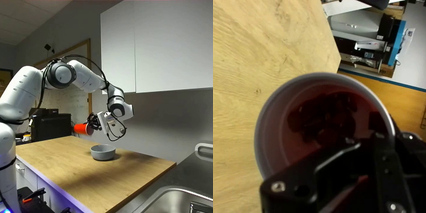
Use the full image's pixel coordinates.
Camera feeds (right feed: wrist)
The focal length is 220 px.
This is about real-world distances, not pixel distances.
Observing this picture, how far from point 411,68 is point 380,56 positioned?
0.853 m

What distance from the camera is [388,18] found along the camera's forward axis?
3.048 metres

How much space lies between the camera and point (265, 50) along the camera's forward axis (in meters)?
0.408

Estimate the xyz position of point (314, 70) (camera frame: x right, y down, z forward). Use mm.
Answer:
(-14, -114, 689)

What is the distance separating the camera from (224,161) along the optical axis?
15.23 inches

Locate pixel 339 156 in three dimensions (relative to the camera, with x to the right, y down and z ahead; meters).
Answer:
(0.010, 0.026, 0.109)

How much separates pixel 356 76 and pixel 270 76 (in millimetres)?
3600

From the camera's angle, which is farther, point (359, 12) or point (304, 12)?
point (359, 12)

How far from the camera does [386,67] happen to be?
11.467 ft

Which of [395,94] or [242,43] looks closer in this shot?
[242,43]

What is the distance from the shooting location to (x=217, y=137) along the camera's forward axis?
353 millimetres

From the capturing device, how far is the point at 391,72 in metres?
3.573

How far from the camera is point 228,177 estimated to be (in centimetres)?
41.0

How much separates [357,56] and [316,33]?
9.326 feet

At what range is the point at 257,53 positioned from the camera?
0.388 meters

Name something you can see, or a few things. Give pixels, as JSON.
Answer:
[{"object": "cup", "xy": [270, 142]}]

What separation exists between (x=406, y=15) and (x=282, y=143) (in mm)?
4284
